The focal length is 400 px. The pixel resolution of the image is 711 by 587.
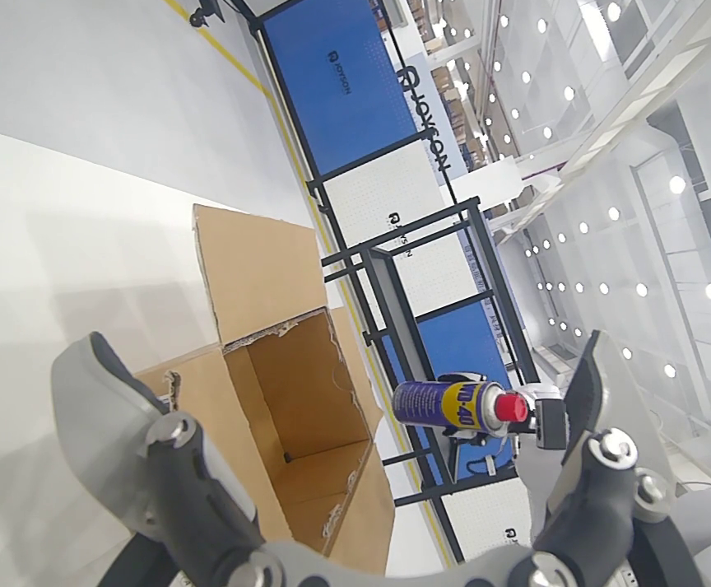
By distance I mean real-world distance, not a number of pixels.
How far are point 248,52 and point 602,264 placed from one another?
5407 millimetres

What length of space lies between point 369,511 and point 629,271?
617.0 cm

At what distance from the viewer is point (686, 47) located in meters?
3.463

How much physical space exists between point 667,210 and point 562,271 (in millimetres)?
1776

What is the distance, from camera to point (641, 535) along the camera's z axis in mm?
69

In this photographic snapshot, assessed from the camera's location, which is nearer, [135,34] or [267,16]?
[135,34]

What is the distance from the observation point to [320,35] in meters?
3.437

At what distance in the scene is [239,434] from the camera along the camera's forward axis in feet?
1.071

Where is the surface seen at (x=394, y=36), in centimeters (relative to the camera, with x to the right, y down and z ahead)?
(32.6, -214.7, 334.8)

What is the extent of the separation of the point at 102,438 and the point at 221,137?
2551mm

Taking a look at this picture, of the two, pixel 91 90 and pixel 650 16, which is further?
pixel 650 16

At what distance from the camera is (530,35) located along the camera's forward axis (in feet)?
16.088

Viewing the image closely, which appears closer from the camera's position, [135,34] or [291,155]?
[135,34]

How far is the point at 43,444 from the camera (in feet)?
1.085

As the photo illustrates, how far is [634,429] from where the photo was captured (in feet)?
0.272

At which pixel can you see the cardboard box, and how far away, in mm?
(281, 387), 657 mm

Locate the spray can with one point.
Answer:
[444, 403]

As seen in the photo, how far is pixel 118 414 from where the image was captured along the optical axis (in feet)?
0.291

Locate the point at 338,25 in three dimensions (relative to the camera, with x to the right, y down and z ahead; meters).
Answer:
(-0.140, -2.244, 3.394)
